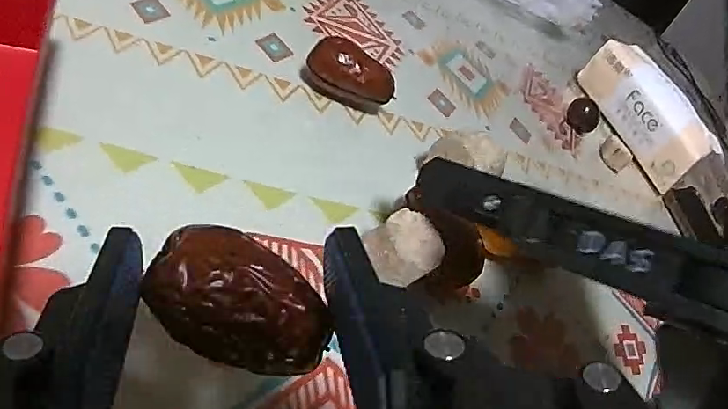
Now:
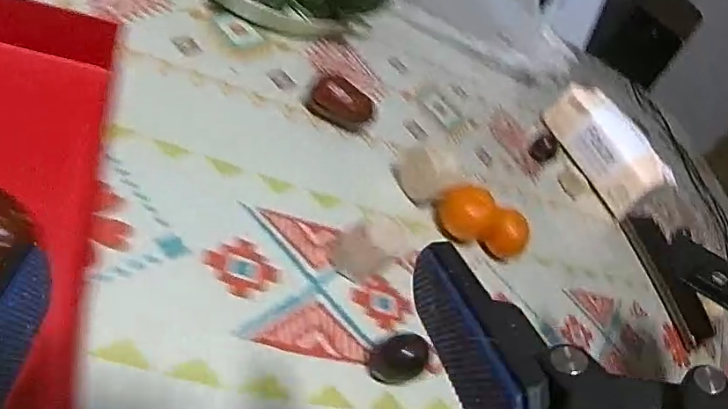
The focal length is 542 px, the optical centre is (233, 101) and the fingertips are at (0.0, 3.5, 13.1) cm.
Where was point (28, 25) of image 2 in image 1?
out of view
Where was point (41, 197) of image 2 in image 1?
out of view
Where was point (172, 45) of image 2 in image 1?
[132, 11]
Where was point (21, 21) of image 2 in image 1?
out of view
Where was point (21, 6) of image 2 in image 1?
out of view
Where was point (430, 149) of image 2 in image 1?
[461, 127]
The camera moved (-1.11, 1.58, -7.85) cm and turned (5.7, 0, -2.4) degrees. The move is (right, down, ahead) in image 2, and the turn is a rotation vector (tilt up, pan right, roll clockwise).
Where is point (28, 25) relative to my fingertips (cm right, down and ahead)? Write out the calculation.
In image 1: out of view, so can't triangulate
Depth by eye ≈ 28.7 cm
Right of the camera ≈ -11.5 cm
Down from the camera ≈ -4.3 cm
From the fingertips = (right, down, depth) - fingertips = (-11.5, -4.3, 28.7) - (0.0, 3.5, 13.1) = (-11.5, -7.8, 15.6) cm
If I closed now, would that point be between the fingertips? no
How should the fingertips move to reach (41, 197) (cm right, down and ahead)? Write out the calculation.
In image 1: out of view, so can't triangulate
Depth by eye ≈ 23.1 cm
Right of the camera ≈ -8.7 cm
Down from the camera ≈ 4.3 cm
From the fingertips = (right, down, depth) - fingertips = (-8.7, 4.3, 23.1) - (0.0, 3.5, 13.1) = (-8.7, 0.8, 10.0) cm
If I closed now, would that point be between the fingertips? no
